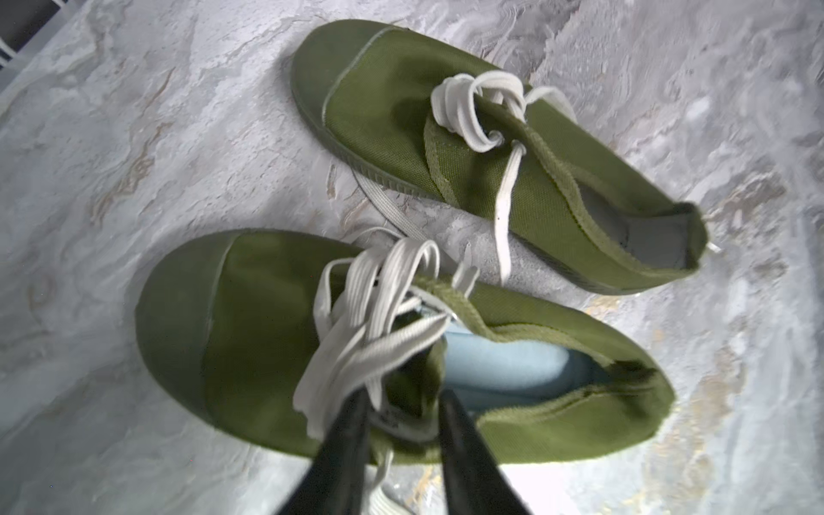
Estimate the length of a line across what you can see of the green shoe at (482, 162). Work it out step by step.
Actual size: about 24.4 cm
Edge pixels: (292, 67), (696, 269)
Size in pixels = sqrt((696 - 292)^2 + (269 - 67)^2) = 452 px
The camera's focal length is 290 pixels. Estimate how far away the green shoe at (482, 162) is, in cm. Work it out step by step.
Depth = focal length * actual size / size in pixels = 290 * 24.4 / 452 = 15.7 cm
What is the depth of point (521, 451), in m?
0.131
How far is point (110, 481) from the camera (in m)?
0.151
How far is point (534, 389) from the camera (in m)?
0.152
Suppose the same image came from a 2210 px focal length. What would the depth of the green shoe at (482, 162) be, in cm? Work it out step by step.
Depth = focal length * actual size / size in pixels = 2210 * 24.4 / 452 = 119.3 cm
